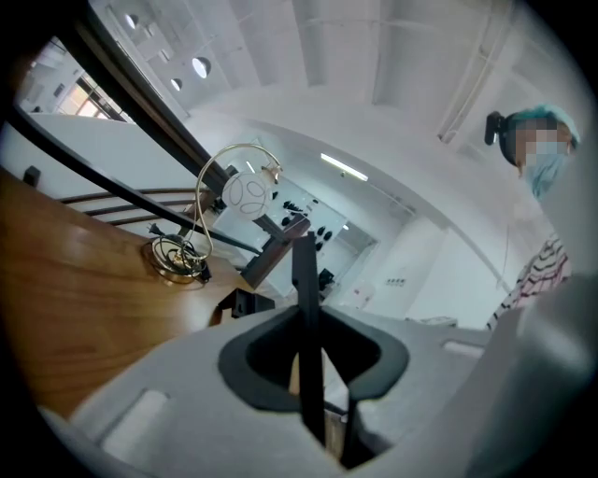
Relative to the camera, point (385, 259) sits at a depth of nine feet.
By my estimate, point (272, 231) is three feet from the camera.
Point (421, 242) sits five feet from the camera.
In the comparison between point (301, 209) and point (390, 264), the closer to the camera is point (390, 264).
In this photo, of point (246, 209) and point (375, 243), the one closer to the camera is point (246, 209).
